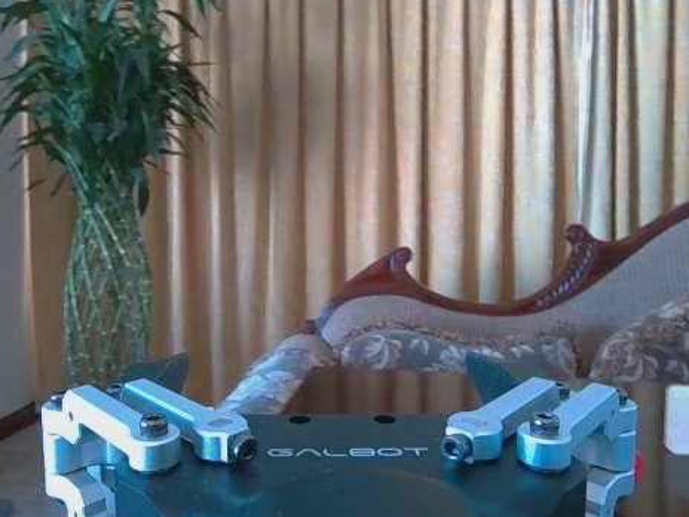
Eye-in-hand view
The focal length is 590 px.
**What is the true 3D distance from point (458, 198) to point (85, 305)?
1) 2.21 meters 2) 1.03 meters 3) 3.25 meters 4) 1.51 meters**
4

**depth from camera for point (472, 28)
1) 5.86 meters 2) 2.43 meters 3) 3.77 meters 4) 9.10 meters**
2

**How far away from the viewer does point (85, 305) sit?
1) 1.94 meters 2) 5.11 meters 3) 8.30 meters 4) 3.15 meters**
1

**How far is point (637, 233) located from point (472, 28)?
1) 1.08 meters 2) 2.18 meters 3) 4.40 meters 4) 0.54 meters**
1

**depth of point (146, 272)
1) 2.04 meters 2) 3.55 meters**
1

